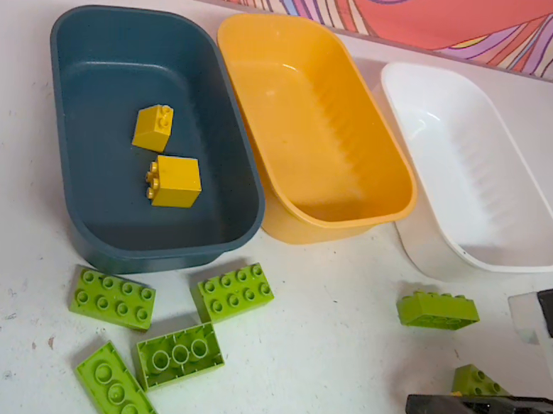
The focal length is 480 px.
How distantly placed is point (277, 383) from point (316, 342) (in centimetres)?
5.4

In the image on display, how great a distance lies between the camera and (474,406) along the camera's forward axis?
0.382 meters

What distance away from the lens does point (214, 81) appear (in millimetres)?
461

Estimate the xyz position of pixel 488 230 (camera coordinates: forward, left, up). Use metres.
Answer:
(0.618, -0.234, -0.021)

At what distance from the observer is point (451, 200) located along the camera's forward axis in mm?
618

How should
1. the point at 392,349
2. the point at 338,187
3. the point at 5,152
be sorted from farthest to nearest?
the point at 338,187 > the point at 392,349 > the point at 5,152

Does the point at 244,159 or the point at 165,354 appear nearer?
the point at 165,354

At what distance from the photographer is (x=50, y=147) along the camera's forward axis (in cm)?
40.3

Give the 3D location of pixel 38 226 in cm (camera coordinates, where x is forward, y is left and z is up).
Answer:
(36.7, 19.8, -1.6)

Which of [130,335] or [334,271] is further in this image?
[334,271]

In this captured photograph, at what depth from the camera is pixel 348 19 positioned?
2.375 feet

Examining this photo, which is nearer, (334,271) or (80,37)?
(80,37)

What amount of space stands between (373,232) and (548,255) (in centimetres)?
17.3

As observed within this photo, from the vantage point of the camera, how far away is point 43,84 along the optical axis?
1.405ft

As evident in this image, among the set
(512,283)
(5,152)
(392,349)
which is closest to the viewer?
(5,152)

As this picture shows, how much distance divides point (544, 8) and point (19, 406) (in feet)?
2.778

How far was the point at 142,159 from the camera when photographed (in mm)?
438

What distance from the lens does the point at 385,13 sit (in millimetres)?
729

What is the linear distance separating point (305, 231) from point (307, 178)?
0.103m

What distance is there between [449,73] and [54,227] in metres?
0.500

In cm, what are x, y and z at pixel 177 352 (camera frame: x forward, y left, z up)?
(36.9, 7.9, -10.4)

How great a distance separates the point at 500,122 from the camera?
0.624 meters

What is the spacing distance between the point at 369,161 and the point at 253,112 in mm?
133
